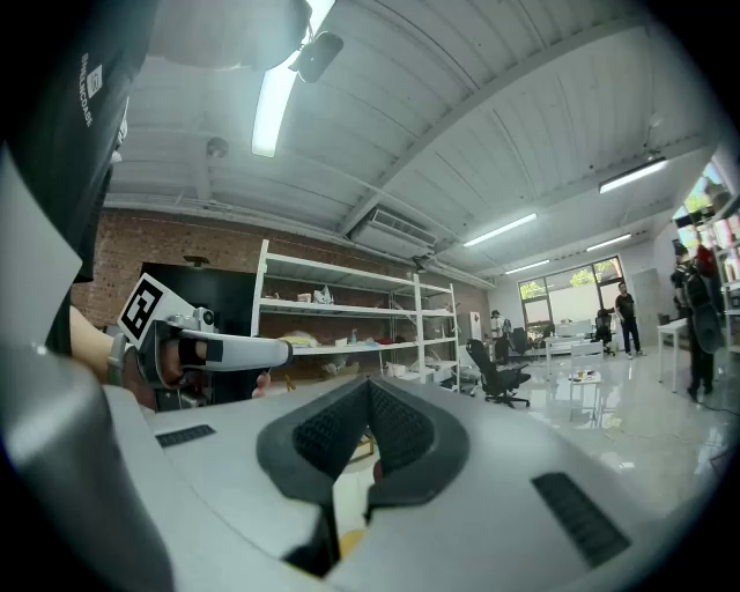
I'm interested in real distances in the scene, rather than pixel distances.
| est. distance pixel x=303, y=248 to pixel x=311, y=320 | 3.5 feet. |
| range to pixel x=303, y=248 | 7.9 feet. |
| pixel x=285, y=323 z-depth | 6.9 feet. |
